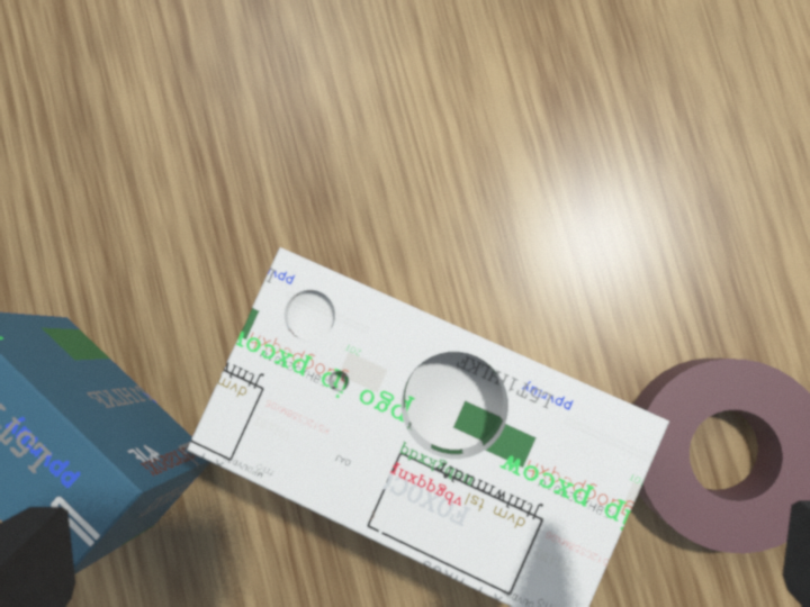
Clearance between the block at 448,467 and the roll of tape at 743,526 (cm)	0.9
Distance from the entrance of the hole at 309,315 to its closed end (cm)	0.5
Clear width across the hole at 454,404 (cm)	3.1
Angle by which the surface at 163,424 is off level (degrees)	90
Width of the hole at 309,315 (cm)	1.5
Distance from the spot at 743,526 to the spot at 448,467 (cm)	11.9
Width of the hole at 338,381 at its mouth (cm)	0.6
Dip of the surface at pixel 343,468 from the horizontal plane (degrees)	0
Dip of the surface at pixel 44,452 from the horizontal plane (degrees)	0
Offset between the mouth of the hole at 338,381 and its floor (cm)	0.7
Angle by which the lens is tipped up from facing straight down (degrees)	5
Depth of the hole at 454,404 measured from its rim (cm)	1.8
